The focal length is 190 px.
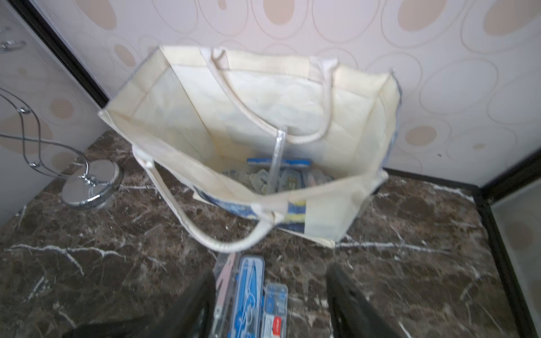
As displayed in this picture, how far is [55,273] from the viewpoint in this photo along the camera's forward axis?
40.6cm

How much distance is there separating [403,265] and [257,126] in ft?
1.257

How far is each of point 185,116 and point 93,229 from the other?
0.363m

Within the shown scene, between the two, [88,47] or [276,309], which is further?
[88,47]

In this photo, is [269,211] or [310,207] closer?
[269,211]

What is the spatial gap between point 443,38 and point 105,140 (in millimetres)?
913

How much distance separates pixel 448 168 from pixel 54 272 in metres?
0.939

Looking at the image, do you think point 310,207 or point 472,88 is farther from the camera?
point 472,88

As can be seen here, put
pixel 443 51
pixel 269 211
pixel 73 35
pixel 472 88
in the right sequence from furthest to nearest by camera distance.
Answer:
pixel 73 35 → pixel 472 88 → pixel 443 51 → pixel 269 211

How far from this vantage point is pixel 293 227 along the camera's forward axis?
1.107 ft

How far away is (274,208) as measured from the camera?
6.81 inches

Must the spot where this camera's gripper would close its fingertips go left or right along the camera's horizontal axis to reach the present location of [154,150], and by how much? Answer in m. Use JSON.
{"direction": "left", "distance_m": 0.136}

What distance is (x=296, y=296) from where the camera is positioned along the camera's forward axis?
1.167 ft

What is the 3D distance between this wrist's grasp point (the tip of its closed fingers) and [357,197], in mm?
147

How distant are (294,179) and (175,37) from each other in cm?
41.2

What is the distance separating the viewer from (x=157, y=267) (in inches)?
15.75

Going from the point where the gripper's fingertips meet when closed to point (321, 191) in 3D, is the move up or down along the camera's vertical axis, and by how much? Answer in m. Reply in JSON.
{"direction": "up", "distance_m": 0.030}

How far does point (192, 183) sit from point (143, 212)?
37.7 cm

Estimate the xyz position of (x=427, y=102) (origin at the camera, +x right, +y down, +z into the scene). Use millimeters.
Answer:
(319, -122, 380)

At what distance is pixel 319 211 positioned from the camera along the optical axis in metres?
0.273

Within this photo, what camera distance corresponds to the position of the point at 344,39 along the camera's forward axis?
0.344 m

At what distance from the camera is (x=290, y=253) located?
0.399 metres

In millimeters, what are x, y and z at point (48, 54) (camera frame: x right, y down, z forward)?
(-637, -303, 543)

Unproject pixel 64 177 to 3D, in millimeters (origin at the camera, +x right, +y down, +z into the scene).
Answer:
(-605, 28, 557)

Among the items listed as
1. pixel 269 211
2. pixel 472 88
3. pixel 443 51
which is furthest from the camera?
pixel 472 88

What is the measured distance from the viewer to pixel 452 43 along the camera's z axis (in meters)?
0.303

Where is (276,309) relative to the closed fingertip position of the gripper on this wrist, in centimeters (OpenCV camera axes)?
(1.2, 18.3, 23.8)
